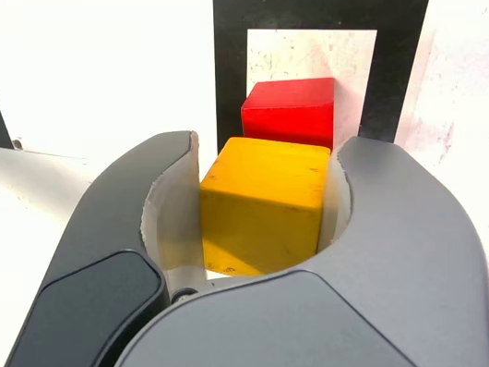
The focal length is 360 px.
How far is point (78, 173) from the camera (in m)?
0.277
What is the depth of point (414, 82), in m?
0.172
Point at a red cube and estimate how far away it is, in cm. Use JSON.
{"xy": [292, 111], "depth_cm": 15.7}
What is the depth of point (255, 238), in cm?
12.0
